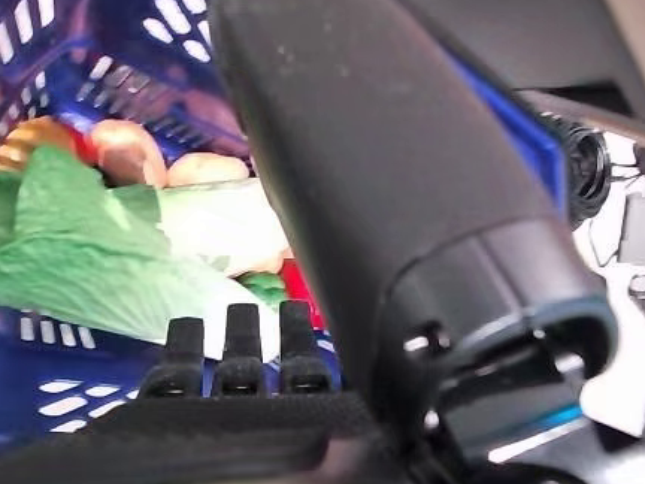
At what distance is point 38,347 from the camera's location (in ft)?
0.99

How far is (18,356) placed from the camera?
0.916ft

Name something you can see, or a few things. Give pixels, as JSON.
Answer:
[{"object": "flat green leaf", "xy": [72, 257]}]

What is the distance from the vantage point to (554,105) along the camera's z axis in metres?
0.46

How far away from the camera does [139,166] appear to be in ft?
1.27

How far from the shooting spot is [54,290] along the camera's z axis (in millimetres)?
240
